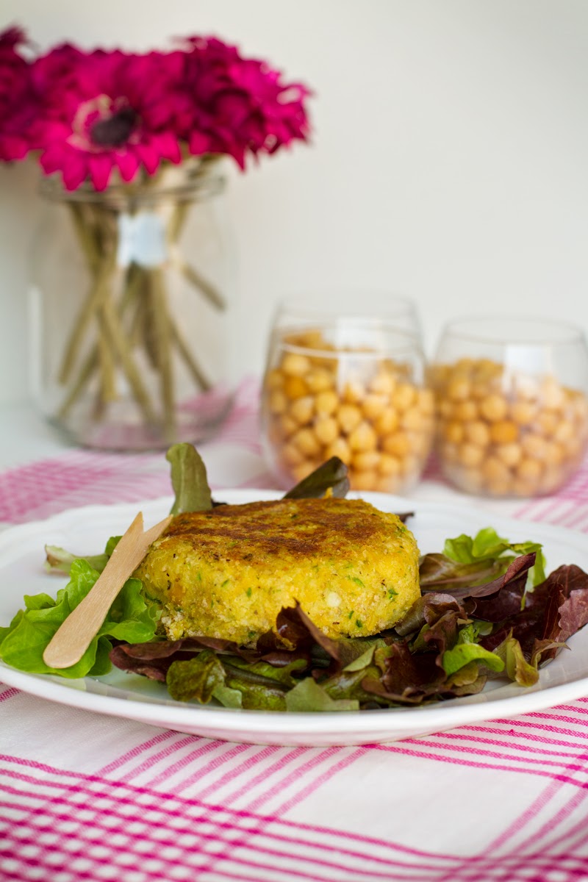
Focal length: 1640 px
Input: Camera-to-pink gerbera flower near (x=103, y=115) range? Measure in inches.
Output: 33.7
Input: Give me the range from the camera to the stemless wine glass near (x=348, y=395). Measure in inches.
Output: 32.0
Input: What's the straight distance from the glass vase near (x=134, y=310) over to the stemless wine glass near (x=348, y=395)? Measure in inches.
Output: 6.0
